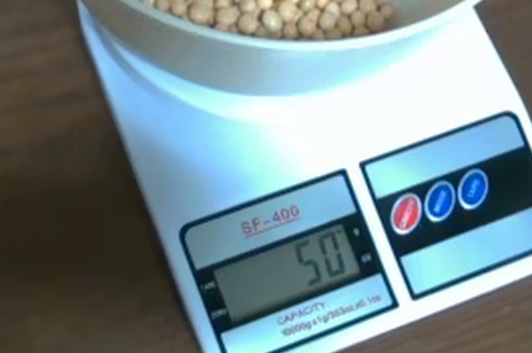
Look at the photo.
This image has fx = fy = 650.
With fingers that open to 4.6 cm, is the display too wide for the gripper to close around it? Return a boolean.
false
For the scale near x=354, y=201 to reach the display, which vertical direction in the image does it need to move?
down
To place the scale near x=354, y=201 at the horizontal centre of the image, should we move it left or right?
left
